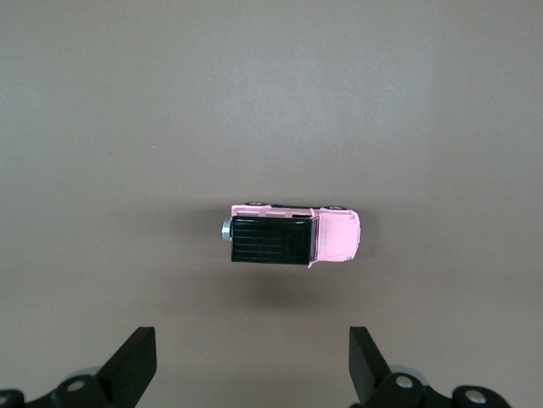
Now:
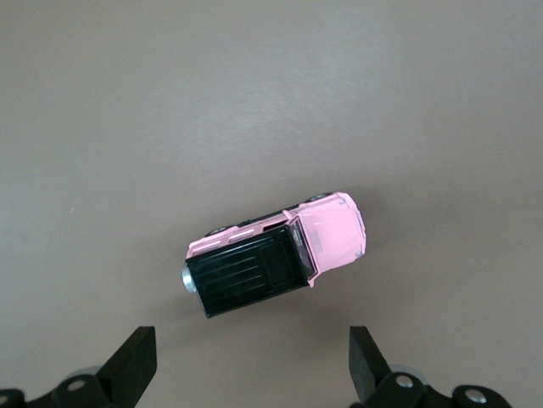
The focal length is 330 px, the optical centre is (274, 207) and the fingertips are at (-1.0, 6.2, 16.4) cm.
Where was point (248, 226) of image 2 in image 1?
[279, 209]
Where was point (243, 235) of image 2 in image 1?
[276, 214]
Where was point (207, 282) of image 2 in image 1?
[242, 237]
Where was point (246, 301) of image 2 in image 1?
[262, 260]
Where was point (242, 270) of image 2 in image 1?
[268, 238]
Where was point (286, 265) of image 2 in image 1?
[299, 246]
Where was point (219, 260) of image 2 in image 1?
[255, 225]
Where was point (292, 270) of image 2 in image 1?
[302, 251]
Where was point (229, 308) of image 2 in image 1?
[249, 260]
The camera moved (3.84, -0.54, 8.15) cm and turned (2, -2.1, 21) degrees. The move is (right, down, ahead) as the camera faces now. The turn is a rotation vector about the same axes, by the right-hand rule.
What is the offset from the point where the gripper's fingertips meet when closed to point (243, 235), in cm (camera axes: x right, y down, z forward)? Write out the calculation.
In image 1: (276, 214)
Lens distortion: small
Corrected for the turn = (276, 214) rotated by (-2, 2.1, -21) degrees = (292, 222)
Parallax in x = 292 - 243 = 49 px
Pixels from centre = 292 - 274 = 18 px
Depth = (focal length * move right - pixels from centre * move ahead) / parallax = (330 * 3.84 - 18 * 8.15) / 49 = (1267.2 - 146.7) / 49 = 1120.5 / 49 = 22.9 cm
Right of the camera = (x - centre x) * depth / focal length = (243 - 274) * 22.9 / 330 = -2.2 cm
Down from the camera = (y - centre y) * depth / focal length = (235 - 207) * 22.9 / 330 = 1.9 cm
Offset = (right, down, depth) - fingertips = (-2.2, 1.9, 22.9) - (-1.0, 6.2, 16.4) = (-1.2, -4.3, 6.5) cm
Would the fingertips close on that exact spot? no
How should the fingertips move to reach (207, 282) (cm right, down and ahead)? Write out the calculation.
In image 1: (242, 237)
Lens distortion: small
Corrected for the turn = (242, 237) rotated by (-2, 2.1, -21) degrees = (269, 256)
Parallax in x = 269 - 207 = 62 px
Pixels from centre = 269 - 274 = -5 px
Depth = (focal length * move right - pixels from centre * move ahead) / parallax = (330 * 3.84 - (-5) * 8.15) / 62 = (1267.2 - (-40.75)) / 62 = 1307.95 / 62 = 21.1 cm
Right of the camera = (x - centre x) * depth / focal length = (207 - 274) * 21.1 / 330 = -4.3 cm
Down from the camera = (y - centre y) * depth / focal length = (282 - 207) * 21.1 / 330 = 4.8 cm
Offset = (right, down, depth) - fingertips = (-4.3, 4.8, 21.1) - (-1.0, 6.2, 16.4) = (-3.3, -1.4, 4.7) cm
Would the fingertips close on that exact spot? no
